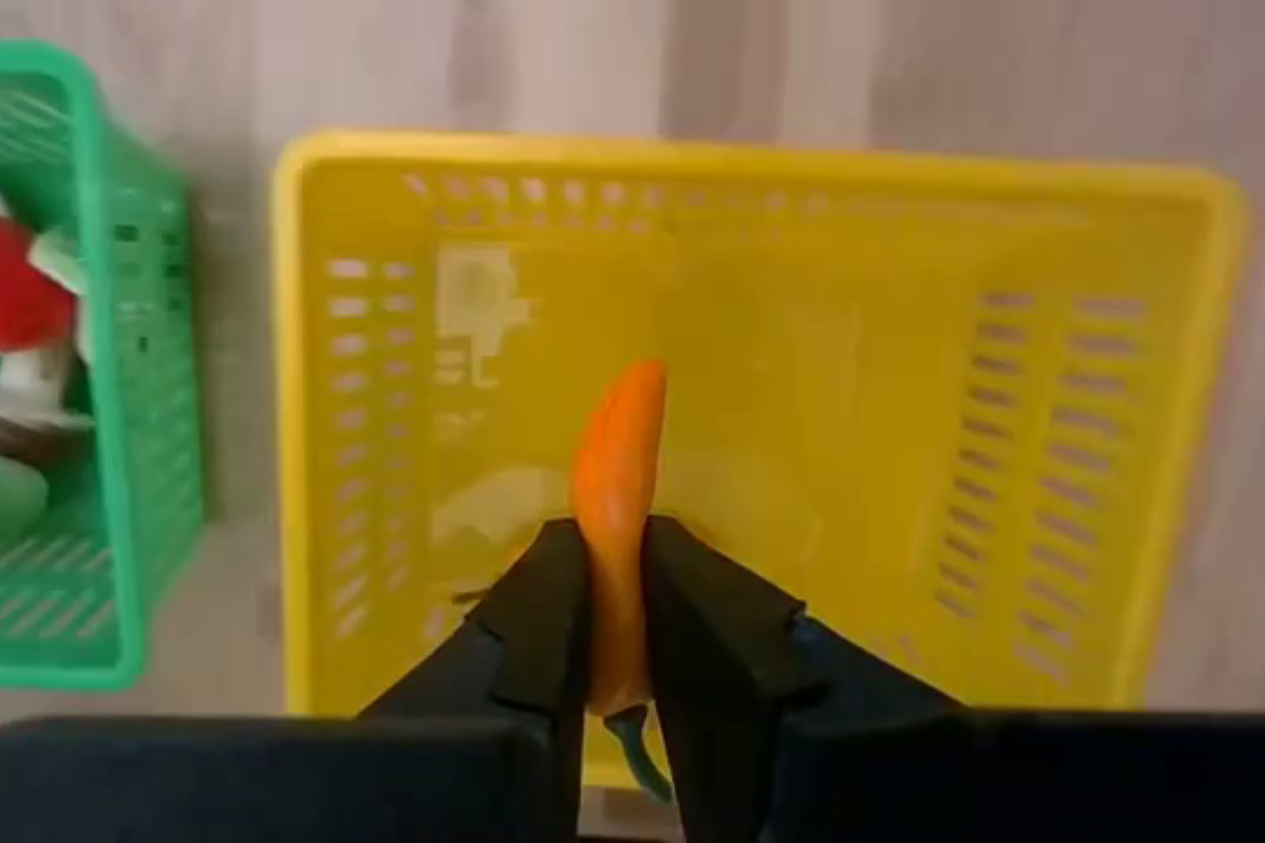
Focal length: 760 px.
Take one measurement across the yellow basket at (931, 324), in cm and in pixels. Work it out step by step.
Actual size ≈ 15.1 cm
Opposite edges: (282, 423), (1202, 423)
Size in the image = 1202 − 282 = 920 px
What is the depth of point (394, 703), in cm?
6.1
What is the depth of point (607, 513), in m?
0.101
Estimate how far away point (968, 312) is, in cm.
17.2
